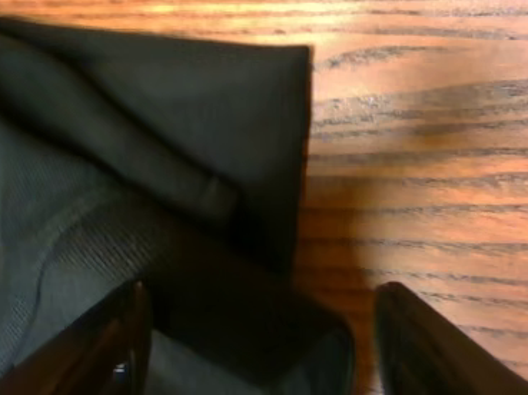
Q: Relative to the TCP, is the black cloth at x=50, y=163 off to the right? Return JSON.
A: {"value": false}
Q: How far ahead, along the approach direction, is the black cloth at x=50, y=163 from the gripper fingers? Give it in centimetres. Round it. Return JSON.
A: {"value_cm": 5}
